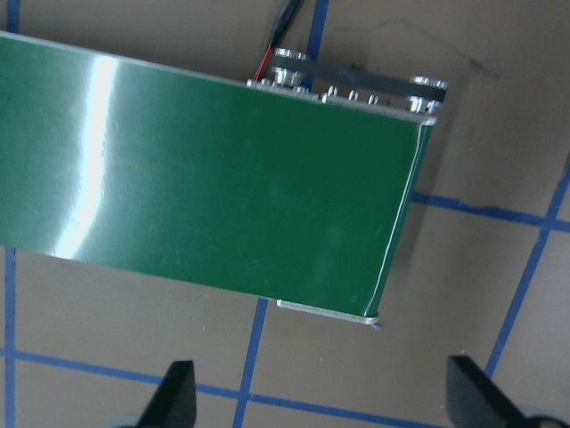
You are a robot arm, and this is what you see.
<question>The surface at (342, 152) and the surface at (199, 378): which is further from the camera?</question>
<answer>the surface at (199, 378)</answer>
<question>Estimate the camera's range to the surface at (334, 313).</question>
<answer>318 millimeters</answer>
<question>So which is further, the surface at (367, 98) or the surface at (184, 59)?</question>
<answer>the surface at (184, 59)</answer>
<question>I need the actual distance from the surface at (184, 59) to the surface at (367, 98), not the on-screen one.</question>
<answer>154 millimeters</answer>
<question>What depth does the camera see the surface at (500, 163) at?</question>
<answer>355 millimeters</answer>
<question>How much distance separates the camera from the surface at (141, 34)?</question>
<answer>330 millimeters</answer>
